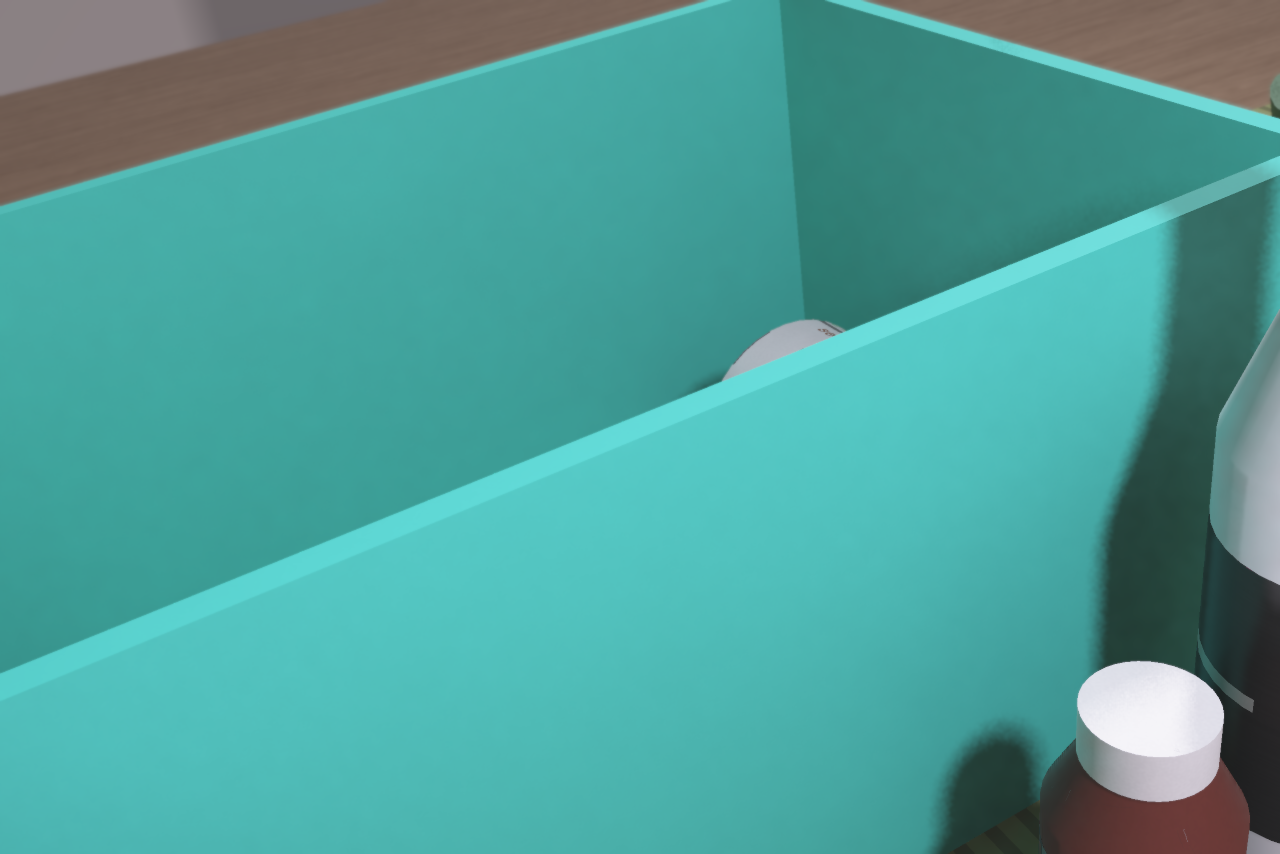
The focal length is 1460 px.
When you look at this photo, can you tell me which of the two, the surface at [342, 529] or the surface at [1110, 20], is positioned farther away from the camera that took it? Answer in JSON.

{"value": "surface at [1110, 20]"}

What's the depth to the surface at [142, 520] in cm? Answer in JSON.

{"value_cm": 52.4}

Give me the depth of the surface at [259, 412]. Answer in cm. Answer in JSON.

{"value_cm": 52.9}

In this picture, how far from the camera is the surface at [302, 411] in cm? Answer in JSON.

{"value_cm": 53.8}

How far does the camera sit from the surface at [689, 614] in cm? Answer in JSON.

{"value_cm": 32.2}

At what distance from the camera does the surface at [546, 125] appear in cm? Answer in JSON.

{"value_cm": 54.0}

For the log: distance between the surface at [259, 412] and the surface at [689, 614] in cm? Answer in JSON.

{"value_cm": 25.9}

